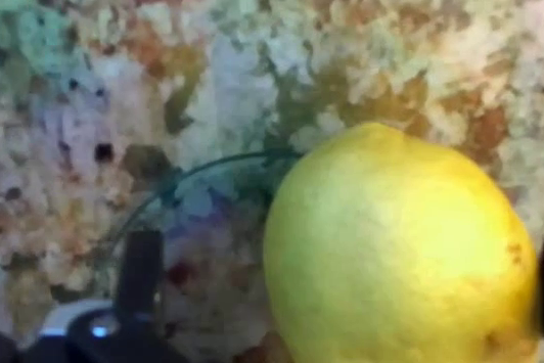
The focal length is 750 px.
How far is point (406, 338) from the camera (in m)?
0.142
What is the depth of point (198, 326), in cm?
20.3
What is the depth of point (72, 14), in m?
0.173
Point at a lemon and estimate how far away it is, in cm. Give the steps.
Position in the image: (397, 239)
Edges: (265, 275), (536, 275)
Size in the image = 536 - 265 = 271 px
Actual size ≈ 5.4 cm
Depth = focal length × actual size / size in the image = 750 × 5.4 / 271 = 14.9 cm
